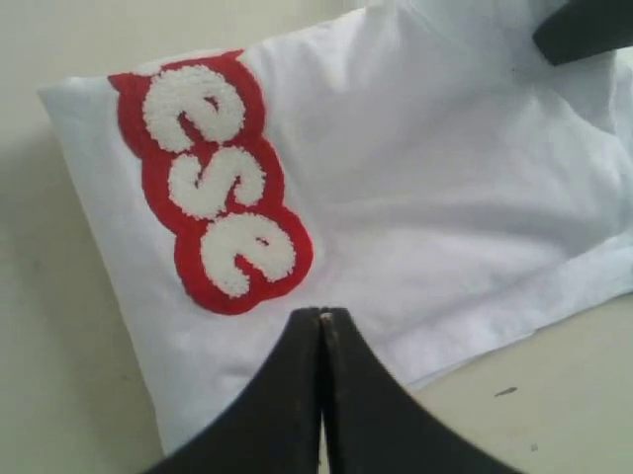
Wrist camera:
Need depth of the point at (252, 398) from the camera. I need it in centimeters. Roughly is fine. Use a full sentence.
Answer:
The distance between the lens and the point at (252, 398) is 8 centimeters.
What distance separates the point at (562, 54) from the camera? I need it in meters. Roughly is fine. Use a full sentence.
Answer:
Measured from the camera, the point at (562, 54) is 0.29 meters away.
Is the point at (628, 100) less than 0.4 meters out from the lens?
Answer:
yes
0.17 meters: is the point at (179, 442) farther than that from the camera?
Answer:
yes
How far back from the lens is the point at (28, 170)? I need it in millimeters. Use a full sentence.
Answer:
The point at (28, 170) lies at roughly 263 millimeters from the camera.
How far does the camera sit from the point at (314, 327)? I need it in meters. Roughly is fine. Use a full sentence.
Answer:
The camera is separated from the point at (314, 327) by 0.10 meters.
